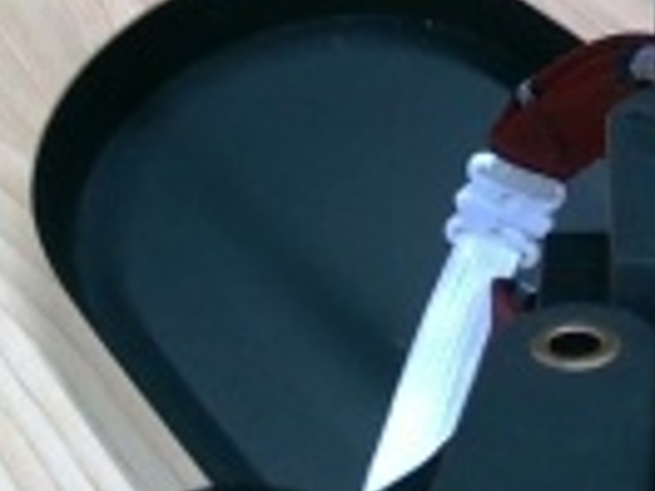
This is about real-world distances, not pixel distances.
Input: Judging from the image, how far is point (334, 12) from point (290, 131)? Roughly is fine.
Output: The distance is about 5 cm.
Input: For this photo, is point (62, 369) or point (334, 12) closer to the camera?
Output: The nearer one is point (62, 369).
Input: Tell me the distance from the viewpoint to point (374, 419). Roughly is fine.
Output: That's 29 cm.
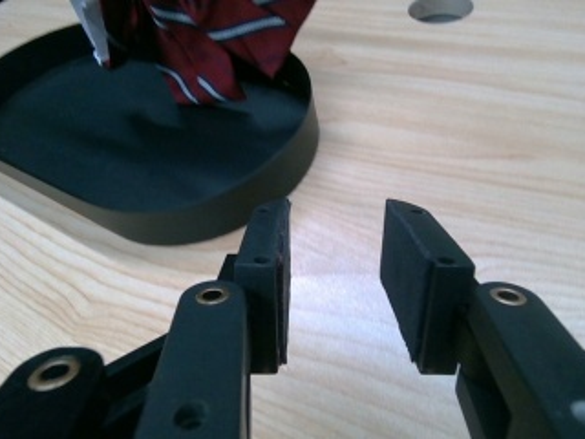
Input: Judging from the image, how far is the cloth located at (211, 42) from the tray located at (218, 214)? Roughly is fine.
Output: The distance is about 11 cm.
Input: For this photo, is the tray located at (218, 214) or the cloth located at (211, 42) closer to the camera?
Output: The nearer one is the tray.
Input: Tell me the distance from the viewpoint to point (463, 83). Roughly is fine.
Output: That's 25 cm.
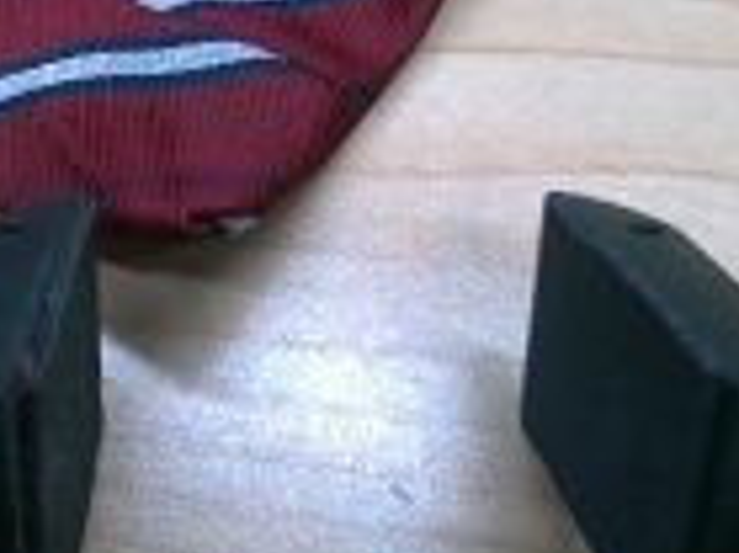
Input: Judging from the image, how far is point (603, 188) from point (82, 236)? Roughly is fine.
Output: The distance is about 6 cm.
Input: For this photo, is point (630, 534) or point (369, 491) closer to the camera?
Output: The nearer one is point (630, 534).
Input: Tell me the distance from the viewpoint to point (358, 523). Roughly is fine.
Output: That's 11 cm.
